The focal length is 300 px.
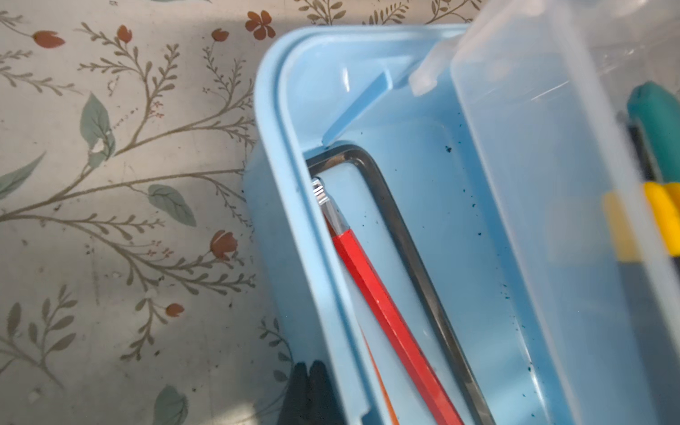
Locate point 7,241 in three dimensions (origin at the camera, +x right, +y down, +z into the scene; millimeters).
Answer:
(-117, 10, 95)

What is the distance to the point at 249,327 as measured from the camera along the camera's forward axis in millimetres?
128

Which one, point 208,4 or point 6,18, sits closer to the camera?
point 6,18

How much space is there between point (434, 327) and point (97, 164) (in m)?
0.17

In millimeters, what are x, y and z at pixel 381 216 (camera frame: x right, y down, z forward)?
(20, 2, 160)

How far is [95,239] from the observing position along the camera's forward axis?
107mm

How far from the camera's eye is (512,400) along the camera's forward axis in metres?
0.17

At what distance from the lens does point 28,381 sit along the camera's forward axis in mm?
92

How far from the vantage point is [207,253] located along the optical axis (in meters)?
0.12

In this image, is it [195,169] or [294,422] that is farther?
[195,169]

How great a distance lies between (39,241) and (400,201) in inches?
6.15

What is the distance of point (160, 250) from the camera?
0.384ft

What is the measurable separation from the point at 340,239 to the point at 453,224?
73 mm

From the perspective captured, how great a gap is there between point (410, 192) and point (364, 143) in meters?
0.04

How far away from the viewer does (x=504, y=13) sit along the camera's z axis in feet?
0.28

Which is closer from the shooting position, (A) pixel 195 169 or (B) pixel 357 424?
(B) pixel 357 424

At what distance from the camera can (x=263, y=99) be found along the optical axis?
82 millimetres

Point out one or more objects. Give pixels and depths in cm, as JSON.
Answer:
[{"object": "red pencil-looking stick", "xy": [399, 335], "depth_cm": 14.5}, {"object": "dark hex key", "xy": [389, 198], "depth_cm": 15.9}]
